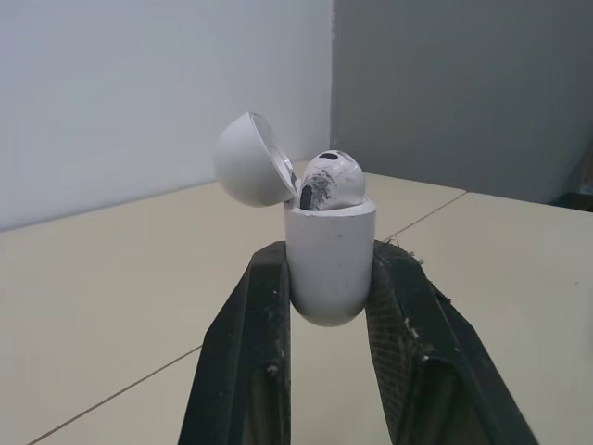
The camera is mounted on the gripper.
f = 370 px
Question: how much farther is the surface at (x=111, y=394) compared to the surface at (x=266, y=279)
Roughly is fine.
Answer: 16 cm.

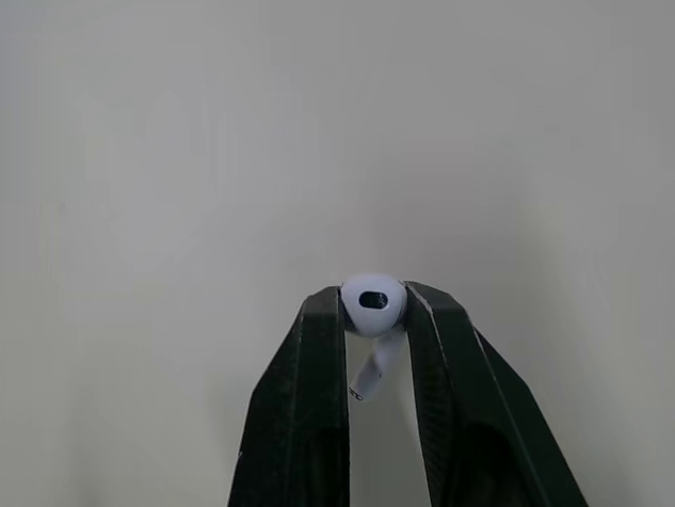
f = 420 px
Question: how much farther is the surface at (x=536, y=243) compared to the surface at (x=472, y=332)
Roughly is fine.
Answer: 4 cm.

